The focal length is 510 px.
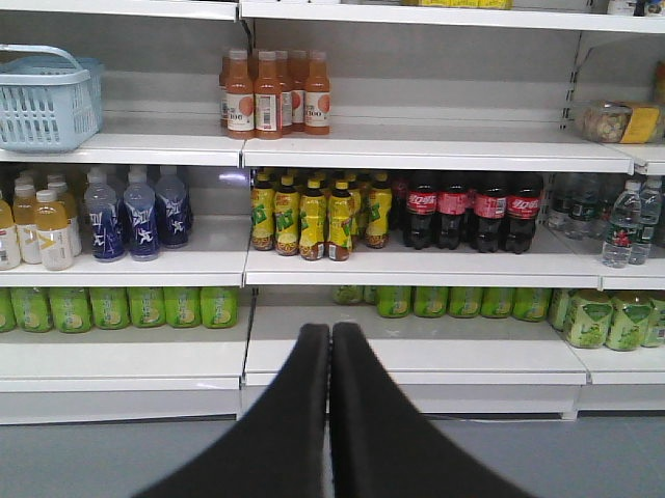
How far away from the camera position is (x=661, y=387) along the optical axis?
4.054ft

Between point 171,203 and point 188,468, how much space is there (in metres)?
1.325

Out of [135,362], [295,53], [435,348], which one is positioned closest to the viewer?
[295,53]

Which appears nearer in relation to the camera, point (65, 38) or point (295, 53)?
point (295, 53)

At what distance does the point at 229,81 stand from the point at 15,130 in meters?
0.439

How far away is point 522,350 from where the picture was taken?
4.116 feet

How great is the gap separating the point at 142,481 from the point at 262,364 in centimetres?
37.0

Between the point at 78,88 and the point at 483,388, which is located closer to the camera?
the point at 78,88

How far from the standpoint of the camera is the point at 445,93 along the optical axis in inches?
50.82

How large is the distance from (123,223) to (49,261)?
185 mm

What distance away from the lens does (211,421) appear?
1362mm

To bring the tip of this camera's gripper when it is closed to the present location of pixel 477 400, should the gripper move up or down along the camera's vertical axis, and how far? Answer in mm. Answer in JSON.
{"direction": "down", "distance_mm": 366}

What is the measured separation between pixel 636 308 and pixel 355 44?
90.5 cm

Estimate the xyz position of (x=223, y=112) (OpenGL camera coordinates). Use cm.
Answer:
(-21.9, 24.9, -106.3)

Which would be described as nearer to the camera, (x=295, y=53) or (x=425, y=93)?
(x=295, y=53)

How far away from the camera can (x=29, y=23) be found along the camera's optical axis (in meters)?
1.328

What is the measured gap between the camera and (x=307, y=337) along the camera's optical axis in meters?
0.111

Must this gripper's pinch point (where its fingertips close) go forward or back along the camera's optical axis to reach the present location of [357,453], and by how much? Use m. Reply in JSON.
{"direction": "back", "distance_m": 0.050}

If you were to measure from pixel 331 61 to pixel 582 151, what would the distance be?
1.947ft

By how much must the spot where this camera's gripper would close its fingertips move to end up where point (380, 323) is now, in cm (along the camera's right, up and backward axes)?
(13.0, -20.3, -120.1)

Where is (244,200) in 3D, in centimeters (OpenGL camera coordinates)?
(-22.7, 8.6, -136.8)

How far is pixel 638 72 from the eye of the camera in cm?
129.3

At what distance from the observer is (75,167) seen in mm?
1312

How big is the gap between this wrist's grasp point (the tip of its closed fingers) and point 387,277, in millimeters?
1000

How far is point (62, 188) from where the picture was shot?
1236 mm

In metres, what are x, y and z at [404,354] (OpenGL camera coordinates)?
(0.176, -0.289, -1.222)

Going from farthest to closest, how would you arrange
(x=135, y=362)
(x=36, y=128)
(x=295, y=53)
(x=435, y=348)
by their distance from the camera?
1. (x=135, y=362)
2. (x=435, y=348)
3. (x=295, y=53)
4. (x=36, y=128)
